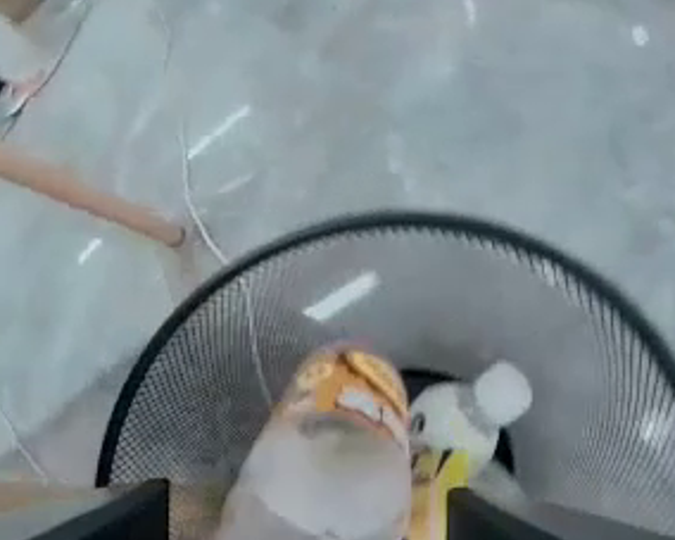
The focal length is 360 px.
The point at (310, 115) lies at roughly 21.5in from the camera.
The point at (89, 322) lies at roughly 22.5in from the camera.
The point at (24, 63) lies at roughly 61.3in from the camera.
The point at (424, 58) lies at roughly 20.4in from the camera.
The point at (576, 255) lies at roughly 14.0in from the camera.
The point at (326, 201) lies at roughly 18.8in from the camera.
